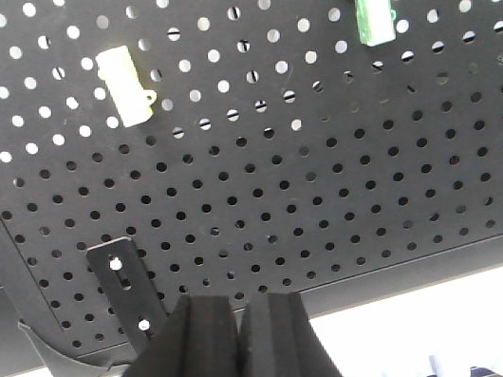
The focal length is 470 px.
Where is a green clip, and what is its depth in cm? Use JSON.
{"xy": [374, 20], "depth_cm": 22.3}
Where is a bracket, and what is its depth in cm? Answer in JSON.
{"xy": [121, 284], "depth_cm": 29.2}
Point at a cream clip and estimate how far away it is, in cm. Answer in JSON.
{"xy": [126, 83], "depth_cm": 23.4}
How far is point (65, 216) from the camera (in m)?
0.277
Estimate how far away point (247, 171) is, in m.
0.272
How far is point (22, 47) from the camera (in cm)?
24.0
